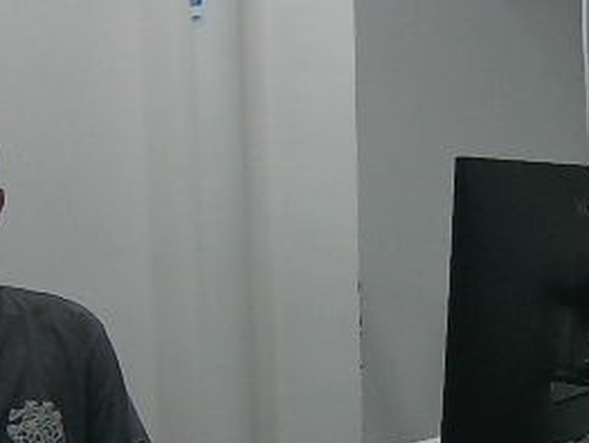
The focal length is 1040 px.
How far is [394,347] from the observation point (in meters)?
2.453

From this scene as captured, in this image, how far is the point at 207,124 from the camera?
259.9cm

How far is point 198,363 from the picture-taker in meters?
2.671

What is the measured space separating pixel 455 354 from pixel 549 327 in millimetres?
176

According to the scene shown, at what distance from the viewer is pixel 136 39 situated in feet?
9.160

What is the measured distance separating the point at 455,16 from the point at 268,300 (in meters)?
0.836

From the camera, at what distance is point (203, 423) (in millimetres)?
2675

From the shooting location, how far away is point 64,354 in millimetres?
1604

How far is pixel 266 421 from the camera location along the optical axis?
262.7 centimetres

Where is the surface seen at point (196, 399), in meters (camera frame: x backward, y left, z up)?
(-2.691, 0.247, -0.454)

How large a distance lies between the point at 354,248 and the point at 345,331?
0.197 metres

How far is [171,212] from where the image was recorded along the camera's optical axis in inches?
108.82

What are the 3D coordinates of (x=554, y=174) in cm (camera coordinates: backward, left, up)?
(-109.7, -27.6, 5.2)

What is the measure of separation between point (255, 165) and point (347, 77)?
0.368 metres

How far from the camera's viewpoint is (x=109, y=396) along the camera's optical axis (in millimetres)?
1617

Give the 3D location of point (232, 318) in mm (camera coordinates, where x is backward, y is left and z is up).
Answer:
(-2625, 151, -241)
